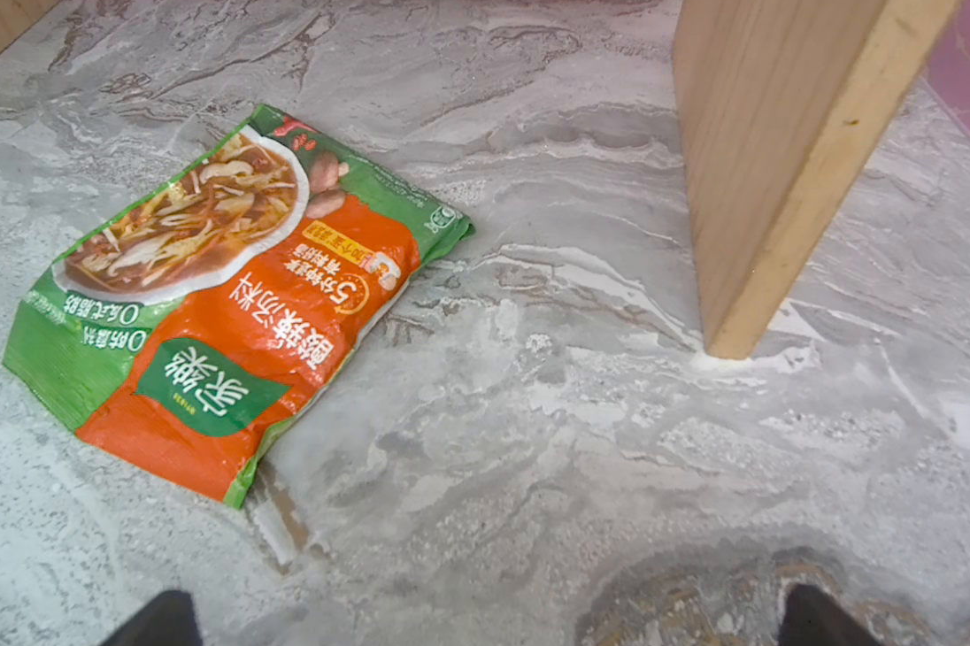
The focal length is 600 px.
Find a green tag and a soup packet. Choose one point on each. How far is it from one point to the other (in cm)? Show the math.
Green tag: pixel (191, 376), depth ≈ 19.3 cm
Soup packet: pixel (197, 318), depth ≈ 20.6 cm
Difference in the image plane ≈ 1.7 cm
Depth difference = 20.6 - 19.3 = 1.3 cm
Distance = √(difference in the image plane² + depth difference²) = √(1.7² + 1.3²) = 2.1 cm
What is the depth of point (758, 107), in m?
0.19
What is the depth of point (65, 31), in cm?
34.7
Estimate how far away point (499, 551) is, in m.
0.17
